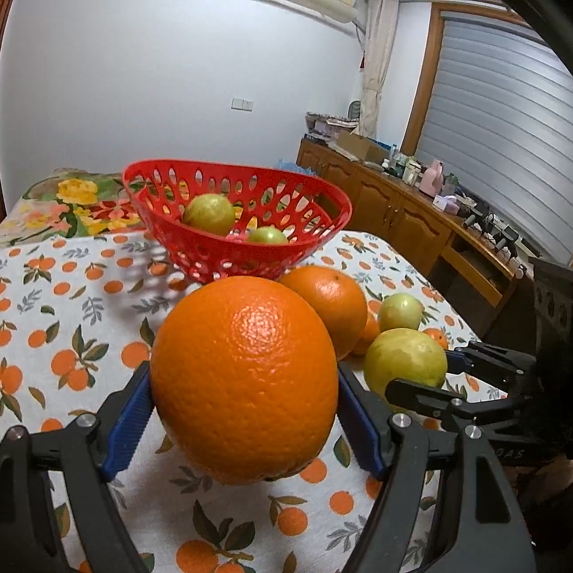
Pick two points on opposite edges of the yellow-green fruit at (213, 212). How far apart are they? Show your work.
Real size ≈ 6.1 cm
Edges: (187, 204), (235, 220)
Size in pixels = √((235 - 187)² + (220 - 204)²) = 51 px
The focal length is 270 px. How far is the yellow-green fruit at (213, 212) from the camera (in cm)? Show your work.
Distance from the camera = focal length × real size / size in pixels = 270 × 6.1 / 51 = 32.3 cm
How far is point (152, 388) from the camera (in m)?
0.095
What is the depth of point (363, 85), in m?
1.545
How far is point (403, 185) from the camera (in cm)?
137.3
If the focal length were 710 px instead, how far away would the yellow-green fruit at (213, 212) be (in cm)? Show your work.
Distance from the camera = focal length × real size / size in pixels = 710 × 6.1 / 51 = 84.9 cm
